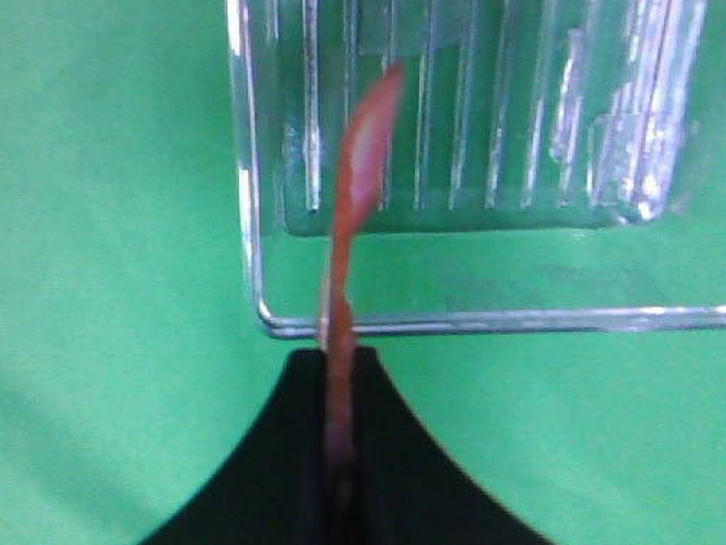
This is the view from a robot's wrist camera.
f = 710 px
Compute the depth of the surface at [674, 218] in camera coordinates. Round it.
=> 9 in
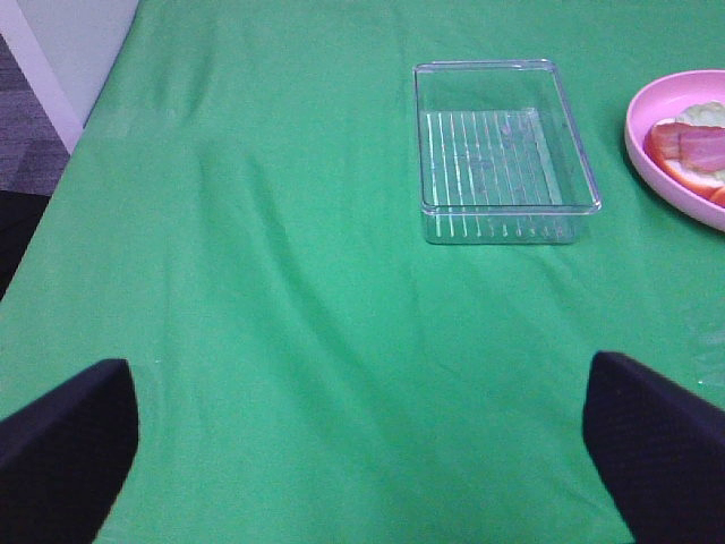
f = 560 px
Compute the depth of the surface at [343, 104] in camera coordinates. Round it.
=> 23 in
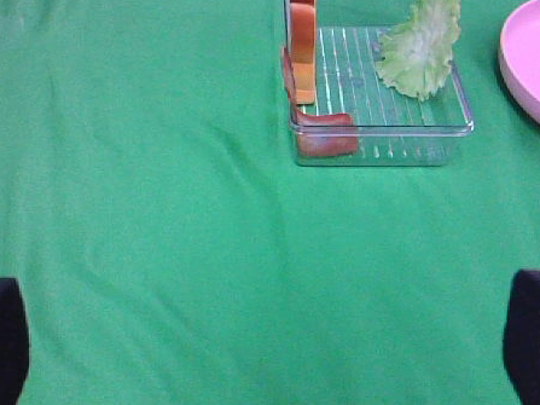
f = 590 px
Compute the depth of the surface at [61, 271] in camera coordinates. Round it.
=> 16 in
